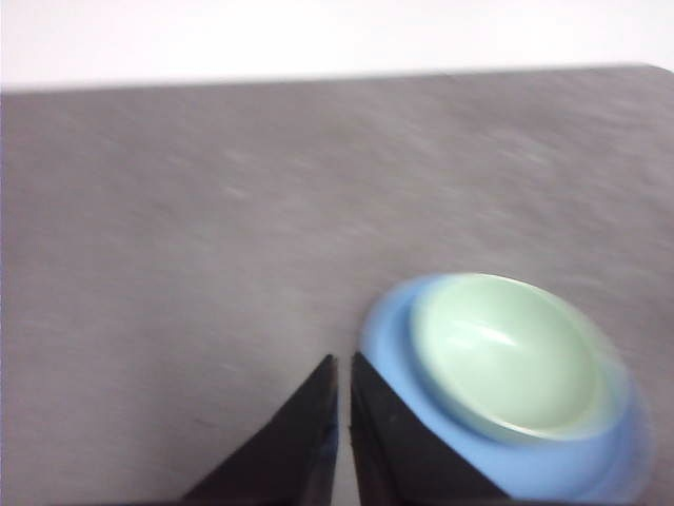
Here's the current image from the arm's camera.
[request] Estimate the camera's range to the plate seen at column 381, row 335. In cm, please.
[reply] The distance between the lens and the plate seen at column 381, row 335 is 40 cm.
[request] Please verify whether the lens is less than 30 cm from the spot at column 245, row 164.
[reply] No.
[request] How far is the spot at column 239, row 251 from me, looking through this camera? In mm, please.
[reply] The camera is separated from the spot at column 239, row 251 by 470 mm.
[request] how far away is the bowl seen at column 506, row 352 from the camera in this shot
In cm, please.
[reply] Looking through the camera, the bowl seen at column 506, row 352 is about 41 cm away.
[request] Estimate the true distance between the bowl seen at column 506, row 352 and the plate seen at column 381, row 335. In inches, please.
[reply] Between the bowl seen at column 506, row 352 and the plate seen at column 381, row 335, the distance is 4 in.
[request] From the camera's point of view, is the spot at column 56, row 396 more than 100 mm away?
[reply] Yes.
